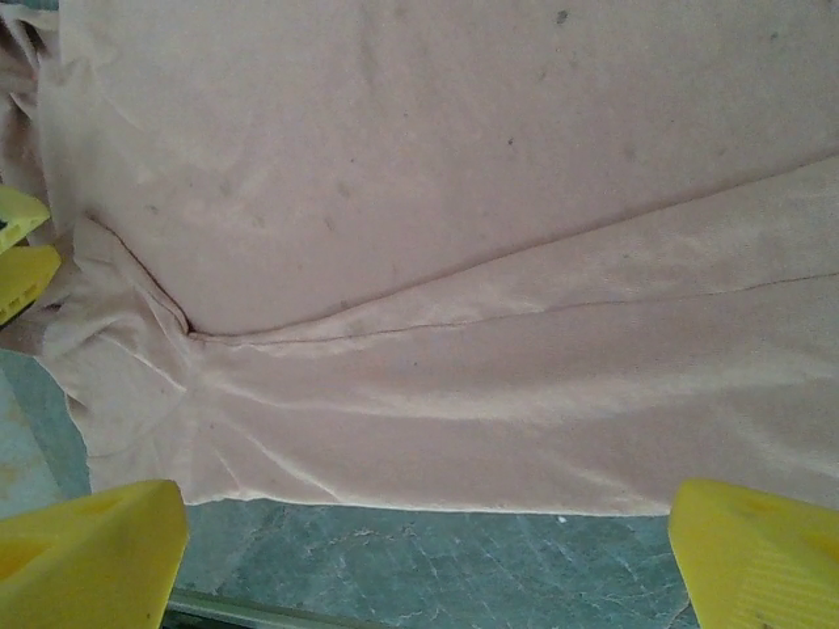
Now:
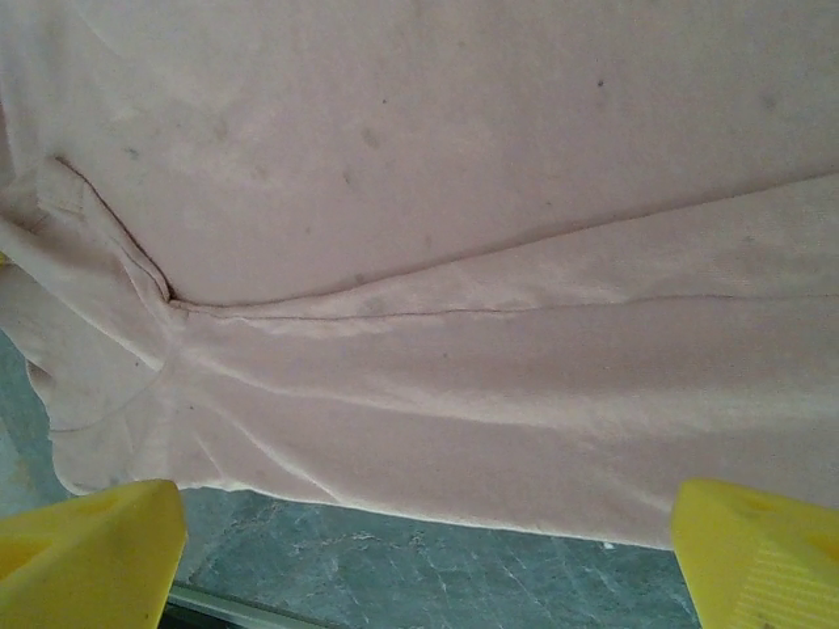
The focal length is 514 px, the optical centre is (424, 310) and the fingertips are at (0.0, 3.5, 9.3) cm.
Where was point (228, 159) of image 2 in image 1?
[233, 211]
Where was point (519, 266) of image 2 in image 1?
[464, 287]
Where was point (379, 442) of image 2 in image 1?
[369, 443]
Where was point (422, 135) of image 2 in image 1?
[383, 186]
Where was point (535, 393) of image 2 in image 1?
[487, 391]
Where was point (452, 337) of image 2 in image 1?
[420, 348]
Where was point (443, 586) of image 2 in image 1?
[434, 571]
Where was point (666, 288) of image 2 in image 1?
[574, 298]
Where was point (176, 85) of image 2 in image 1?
[187, 153]
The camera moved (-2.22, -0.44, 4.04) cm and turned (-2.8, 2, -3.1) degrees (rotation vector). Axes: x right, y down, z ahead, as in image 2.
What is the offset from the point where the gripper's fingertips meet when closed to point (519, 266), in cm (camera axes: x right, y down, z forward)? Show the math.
In image 1: (464, 287)
Lens distortion: small
Without the rotation = (464, 287) rotated by (2.8, -2, 3.1) degrees = (448, 264)
Parallax in x = 448 − 519 = -71 px
Pixels from centre = 448 − 424 = 24 px
Depth = (focal length × move right − pixels from centre × move ahead) ÷ parallax = (514 × (-2.22) − 24 × 4.04) ÷ (-71) = (-1141.08 − 96.96) ÷ (-71) = -1238.04 ÷ (-71) = 17.4 cm
Right of the camera = (x − centre x) × depth ÷ focal length = (519 − 424) × 17.4 ÷ 514 = 3.2 cm
Down from the camera = (y − centre y) × depth ÷ focal length = (266 − 310) × 17.4 ÷ 514 = -1.5 cm
Offset = (right, down, depth) − fingertips = (3.2, -1.5, 17.4) − (0.0, 3.5, 9.3) = (3.2, -5.0, 8.1) cm
Between the fingers? no
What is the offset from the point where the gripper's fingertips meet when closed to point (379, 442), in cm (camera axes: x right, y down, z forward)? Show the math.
In image 1: (369, 443)
Lens distortion: small
Without the rotation = (369, 443) rotated by (2.8, -2, 3.1) degrees = (345, 413)
Parallax in x = 345 − 379 = -34 px
Pixels from centre = 345 − 424 = -79 px
Depth = (focal length × move right − pixels from centre × move ahead) ÷ parallax = (514 × (-2.22) − (-79) × 4.04) ÷ (-34) = (-1141.08 − (-319.16)) ÷ (-34) = -821.92 ÷ (-34) = 24.2 cm
Right of the camera = (x − centre x) × depth ÷ focal length = (379 − 424) × 24.2 ÷ 514 = -2.1 cm
Down from the camera = (y − centre y) × depth ÷ focal length = (442 − 310) × 24.2 ÷ 514 = 6.2 cm
Offset = (right, down, depth) − fingertips = (-2.1, 6.2, 24.2) − (0.0, 3.5, 9.3) = (-2.1, 2.7, 14.9) cm
Between the fingers? no
